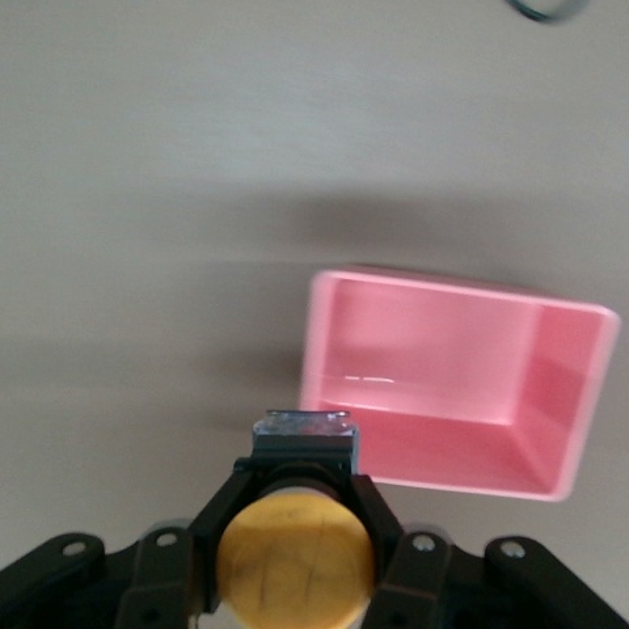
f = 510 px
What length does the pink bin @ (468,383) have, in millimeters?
160 mm
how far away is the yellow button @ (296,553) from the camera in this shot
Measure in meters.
0.121 m
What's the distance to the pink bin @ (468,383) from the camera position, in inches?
13.0 in
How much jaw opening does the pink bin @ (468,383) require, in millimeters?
112 mm
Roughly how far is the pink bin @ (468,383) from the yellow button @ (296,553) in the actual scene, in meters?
0.230 m
